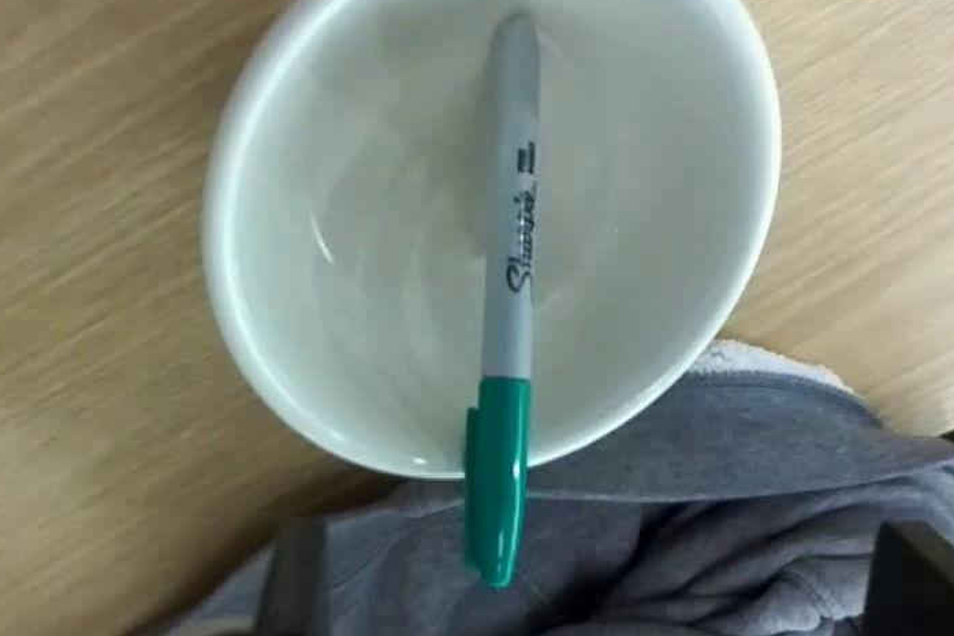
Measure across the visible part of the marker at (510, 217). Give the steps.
Physical span ≈ 13.6 cm
Edge pixels: (487, 584), (524, 13)
Apparent span = √((524 − 487)² + (584 − 13)²) = 572 px
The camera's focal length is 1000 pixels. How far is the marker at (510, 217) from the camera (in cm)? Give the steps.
Distance = focal length × physical span / apparent span = 1000 × 13.6 / 572 = 23.8 cm
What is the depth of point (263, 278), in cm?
22.2
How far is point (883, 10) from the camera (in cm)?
27.8
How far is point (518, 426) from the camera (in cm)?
23.8
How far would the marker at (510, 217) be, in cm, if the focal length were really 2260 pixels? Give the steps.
Distance = focal length × physical span / apparent span = 2260 × 13.6 / 572 = 53.7 cm
